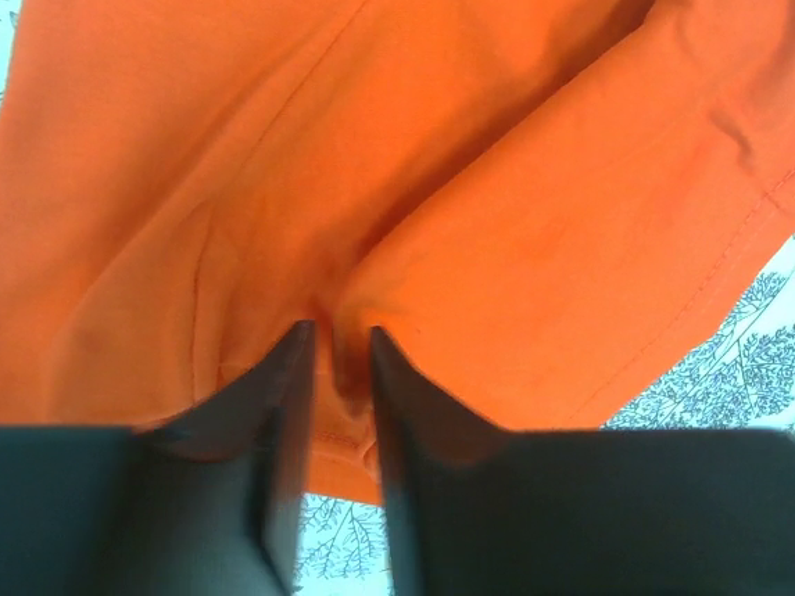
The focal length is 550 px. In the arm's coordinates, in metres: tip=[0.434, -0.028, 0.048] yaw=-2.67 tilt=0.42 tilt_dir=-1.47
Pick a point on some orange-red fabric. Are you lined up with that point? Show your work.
Orange-red fabric: at (507, 149)
Going straight down, the gripper lands at: (334, 319)
Gap right in the image ≈ 0.049 m
Gap up in the image ≈ 0.046 m
Image right, in the arm's axes = (cos(yaw), sin(yaw)) = (cos(-2.67), sin(-2.67)) = (-0.891, -0.454)
Image up, in the arm's axes = (-sin(yaw), cos(yaw)) = (0.454, -0.891)
Move = gap right × image right + gap up × image up = 0.049 × (-0.891, -0.454) + 0.046 × (0.454, -0.891) = (-0.023, -0.063) m
New position = tip + move = (0.434, -0.028) + (-0.023, -0.063) = (0.411, -0.091) m
Length of the move = √((-0.023)² + (-0.063)²) = 0.067 m
Lined up (within 0.02 m)? 0.067 ≥ 0.02, so no
